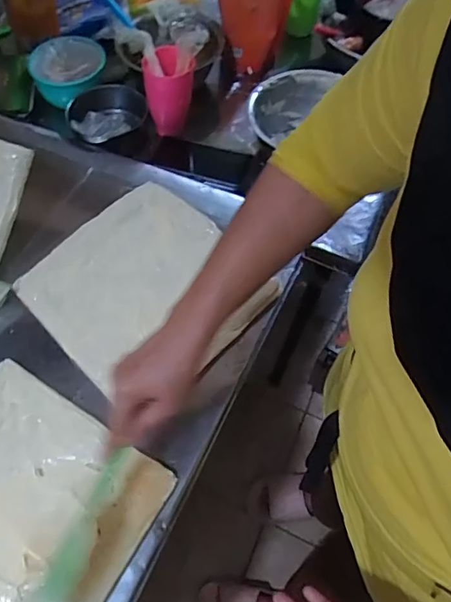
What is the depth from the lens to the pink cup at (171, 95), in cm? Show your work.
Edge pixels: (168, 44), (168, 136)
Real size across the line of sight: about 15.5 cm
Size in pixels = 136 - 44 = 92 px
Focal length: about 480 px
Depth = focal length * real size / size in pixels = 480 * 15.5 / 92 = 80.9 cm
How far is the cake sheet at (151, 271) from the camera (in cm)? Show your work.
Edge pixels: (66, 355), (216, 226)
Real size across the line of sight: about 24.9 cm
Size in pixels = sqrt((216 - 66)^2 + (355 - 226)^2) = 198 px
Depth = focal length * real size / size in pixels = 480 * 24.9 / 198 = 60.4 cm
